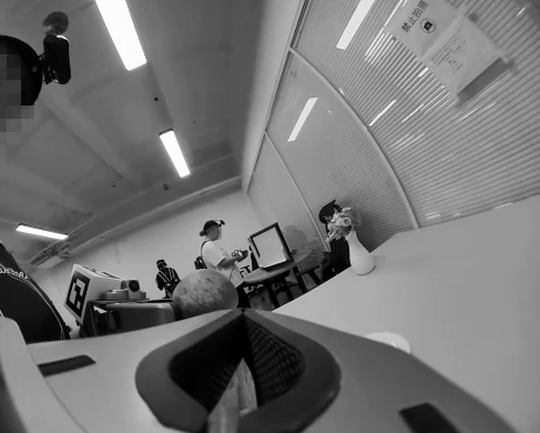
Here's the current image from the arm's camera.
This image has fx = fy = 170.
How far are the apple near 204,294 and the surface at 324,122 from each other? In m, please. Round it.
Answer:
1.5
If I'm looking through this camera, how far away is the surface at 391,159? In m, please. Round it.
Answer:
0.9
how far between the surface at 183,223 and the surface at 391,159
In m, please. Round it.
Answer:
4.2
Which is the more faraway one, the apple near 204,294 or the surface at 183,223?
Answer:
surface at 183,223
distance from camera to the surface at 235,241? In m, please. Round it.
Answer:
3.9
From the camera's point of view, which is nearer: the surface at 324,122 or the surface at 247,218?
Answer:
surface at 324,122
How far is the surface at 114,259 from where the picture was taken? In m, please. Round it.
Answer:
3.2
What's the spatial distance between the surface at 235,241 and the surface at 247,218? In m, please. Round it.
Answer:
0.7
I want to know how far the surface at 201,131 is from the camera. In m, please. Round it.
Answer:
3.2
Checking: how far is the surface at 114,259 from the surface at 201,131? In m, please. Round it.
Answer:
3.9
